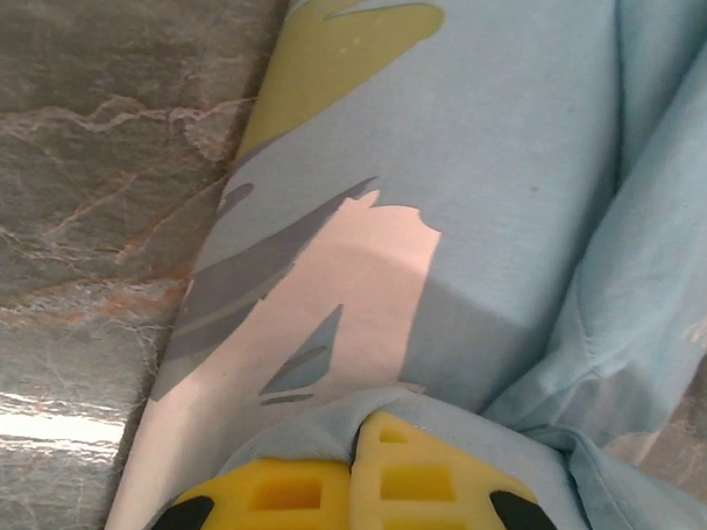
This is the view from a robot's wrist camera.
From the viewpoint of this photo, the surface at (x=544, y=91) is 0.128 m away.
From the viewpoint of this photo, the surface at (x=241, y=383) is 0.113 m away.
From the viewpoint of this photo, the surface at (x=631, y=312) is 0.150 m away.
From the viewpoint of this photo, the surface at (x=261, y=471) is 0.071 m away.
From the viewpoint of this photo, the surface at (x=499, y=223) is 0.134 m away.
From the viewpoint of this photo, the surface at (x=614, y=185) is 0.148 m away.
